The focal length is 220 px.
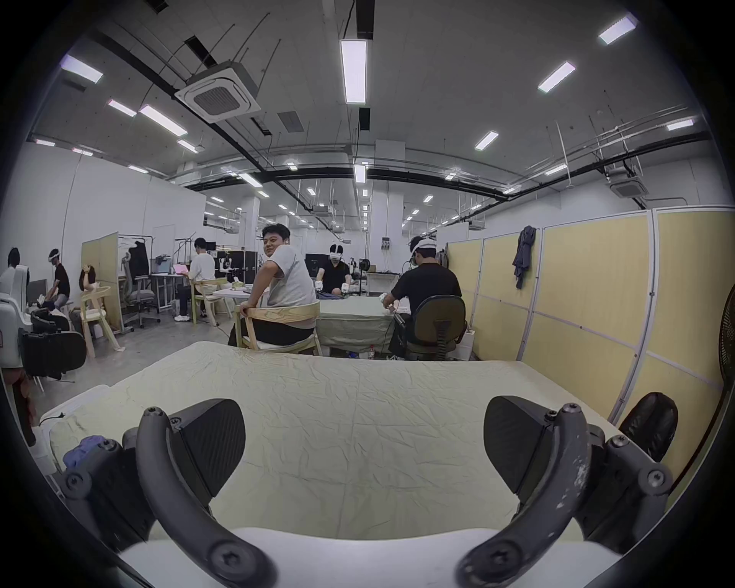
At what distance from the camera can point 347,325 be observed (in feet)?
6.739

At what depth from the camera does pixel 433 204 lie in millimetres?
7697

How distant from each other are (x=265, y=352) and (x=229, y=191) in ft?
27.359

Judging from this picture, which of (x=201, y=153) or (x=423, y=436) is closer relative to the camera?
(x=423, y=436)

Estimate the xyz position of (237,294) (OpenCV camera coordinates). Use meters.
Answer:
(-1.027, -0.001, 1.521)

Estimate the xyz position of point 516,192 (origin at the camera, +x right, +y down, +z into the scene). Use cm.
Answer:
(506.8, -349.0, 574.1)

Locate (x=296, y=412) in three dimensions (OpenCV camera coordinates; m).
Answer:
(-0.238, 0.391, 0.628)

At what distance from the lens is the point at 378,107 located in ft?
14.262

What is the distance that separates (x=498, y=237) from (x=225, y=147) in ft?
27.469

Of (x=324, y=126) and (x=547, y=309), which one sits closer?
(x=547, y=309)

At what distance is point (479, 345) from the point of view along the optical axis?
2.129 meters

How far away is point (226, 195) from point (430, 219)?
318.49 inches

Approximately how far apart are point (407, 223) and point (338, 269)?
216.90 inches

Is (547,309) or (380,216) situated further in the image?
(380,216)

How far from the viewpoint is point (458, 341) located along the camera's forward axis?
5.542ft

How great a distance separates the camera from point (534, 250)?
55.21 inches

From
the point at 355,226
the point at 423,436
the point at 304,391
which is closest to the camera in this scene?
the point at 423,436

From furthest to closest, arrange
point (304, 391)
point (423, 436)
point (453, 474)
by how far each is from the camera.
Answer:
point (304, 391), point (423, 436), point (453, 474)

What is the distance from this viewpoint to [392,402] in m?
0.733

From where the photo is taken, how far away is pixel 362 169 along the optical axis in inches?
192.25

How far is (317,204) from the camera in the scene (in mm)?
7822

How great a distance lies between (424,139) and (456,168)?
1663 millimetres

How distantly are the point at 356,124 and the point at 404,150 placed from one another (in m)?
1.808
